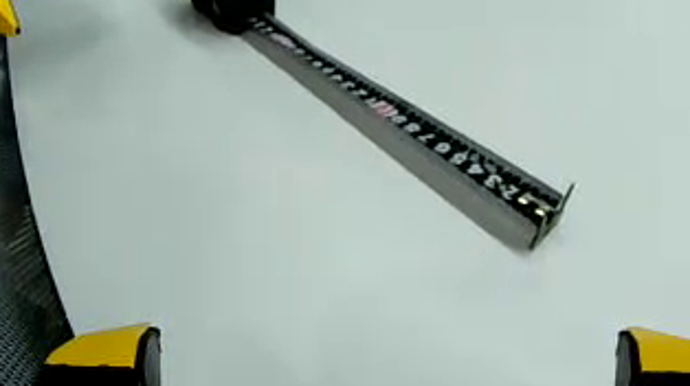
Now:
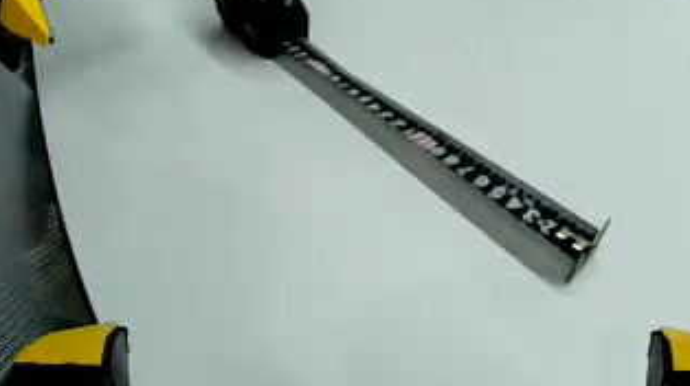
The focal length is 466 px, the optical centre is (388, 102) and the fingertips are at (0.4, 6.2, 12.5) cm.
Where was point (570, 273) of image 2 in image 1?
[533, 238]
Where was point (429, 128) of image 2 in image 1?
[391, 97]
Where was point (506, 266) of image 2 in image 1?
[471, 235]
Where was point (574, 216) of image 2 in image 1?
[536, 180]
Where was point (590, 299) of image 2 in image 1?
[554, 268]
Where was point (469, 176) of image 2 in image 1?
[430, 143]
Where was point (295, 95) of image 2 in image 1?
[261, 70]
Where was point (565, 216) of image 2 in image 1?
[528, 181]
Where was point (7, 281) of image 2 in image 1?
out of view
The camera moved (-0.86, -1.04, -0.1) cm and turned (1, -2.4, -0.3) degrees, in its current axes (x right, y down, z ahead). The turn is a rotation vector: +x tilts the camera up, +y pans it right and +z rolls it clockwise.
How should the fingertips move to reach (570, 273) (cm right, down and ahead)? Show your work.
Same point in image 1: (533, 238)
Lens distortion: too large to triangulate
Depth: about 17.6 cm
Right of the camera: about 7.6 cm
Down from the camera: about 7.2 cm
From the fingertips = (right, down, depth) - fingertips = (7.6, 7.2, 17.6) - (0.4, 6.2, 12.5) = (7.2, 1.0, 5.1) cm
Is that point where the fingertips would close? no
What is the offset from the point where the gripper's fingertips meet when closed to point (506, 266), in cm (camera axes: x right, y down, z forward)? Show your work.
Same point in image 1: (471, 235)
Lens distortion: too large to triangulate
Depth: about 18.5 cm
Right of the camera: about 5.0 cm
Down from the camera: about 7.0 cm
From the fingertips = (right, down, depth) - fingertips = (5.0, 7.0, 18.5) - (0.4, 6.2, 12.5) = (4.6, 0.8, 6.0) cm
Is that point where the fingertips would close? no
